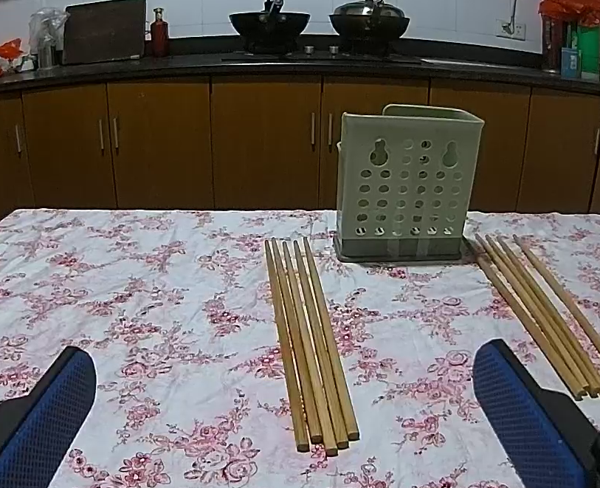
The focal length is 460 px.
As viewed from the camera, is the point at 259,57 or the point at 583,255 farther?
the point at 259,57

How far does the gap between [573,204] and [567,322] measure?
1664 millimetres

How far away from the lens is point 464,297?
39.0 centimetres

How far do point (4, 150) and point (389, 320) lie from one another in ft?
5.824

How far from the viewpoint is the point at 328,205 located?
1672mm

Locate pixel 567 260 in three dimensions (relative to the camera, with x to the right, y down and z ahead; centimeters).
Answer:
(30.5, 2.2, 45.6)

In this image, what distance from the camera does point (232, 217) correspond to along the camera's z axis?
1.793 ft

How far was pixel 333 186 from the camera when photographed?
5.394ft

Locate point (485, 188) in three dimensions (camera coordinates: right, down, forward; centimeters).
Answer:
(72.5, -20.8, 166.2)

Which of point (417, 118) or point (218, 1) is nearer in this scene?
point (417, 118)

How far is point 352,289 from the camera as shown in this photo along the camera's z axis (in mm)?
404

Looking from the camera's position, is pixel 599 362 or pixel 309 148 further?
pixel 309 148

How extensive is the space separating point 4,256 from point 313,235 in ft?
1.149

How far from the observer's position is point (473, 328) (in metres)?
0.344

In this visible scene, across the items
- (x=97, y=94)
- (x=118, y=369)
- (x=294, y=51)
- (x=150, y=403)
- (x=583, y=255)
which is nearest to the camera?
(x=150, y=403)

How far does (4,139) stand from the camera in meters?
1.511

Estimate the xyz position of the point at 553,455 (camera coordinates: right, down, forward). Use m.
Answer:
(0.050, 0.042, 0.073)

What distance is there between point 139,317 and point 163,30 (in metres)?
1.876

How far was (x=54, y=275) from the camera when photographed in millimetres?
399

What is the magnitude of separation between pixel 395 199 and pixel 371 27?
4.638 ft

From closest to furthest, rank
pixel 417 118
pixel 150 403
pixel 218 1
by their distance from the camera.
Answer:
pixel 150 403, pixel 417 118, pixel 218 1

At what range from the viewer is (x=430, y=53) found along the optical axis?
1.972 m

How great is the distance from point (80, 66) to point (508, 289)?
1890 mm
